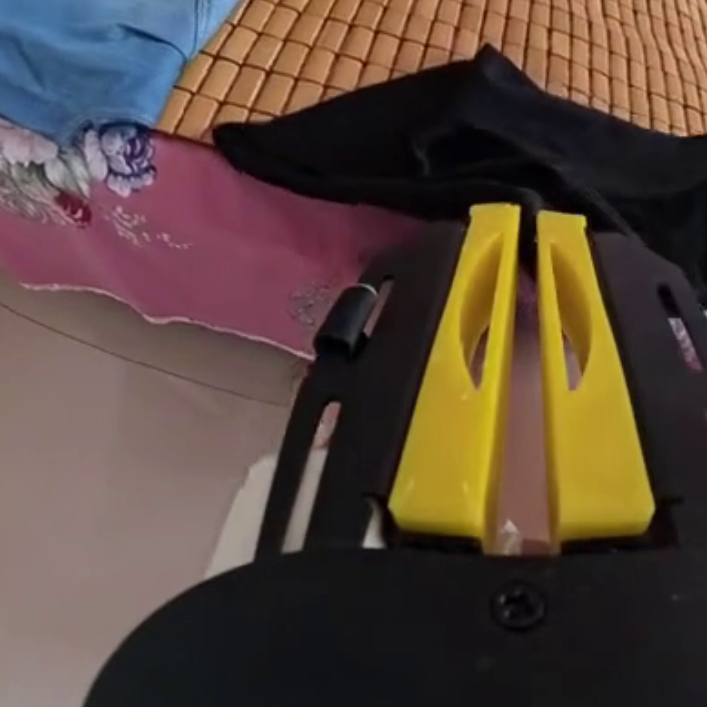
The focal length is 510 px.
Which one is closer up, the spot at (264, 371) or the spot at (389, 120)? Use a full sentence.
Of the spot at (264, 371) and the spot at (389, 120), nearest the camera position is the spot at (389, 120).
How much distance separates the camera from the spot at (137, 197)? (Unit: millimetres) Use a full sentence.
The scene depth at the spot at (137, 197) is 374 mm.
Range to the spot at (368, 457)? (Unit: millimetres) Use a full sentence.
The camera sees the spot at (368, 457) at a depth of 77 mm.
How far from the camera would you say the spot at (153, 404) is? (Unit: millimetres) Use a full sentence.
Along the camera's viewing axis, the spot at (153, 404) is 802 mm out.
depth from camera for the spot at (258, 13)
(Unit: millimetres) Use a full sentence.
The spot at (258, 13) is at a depth of 379 mm.
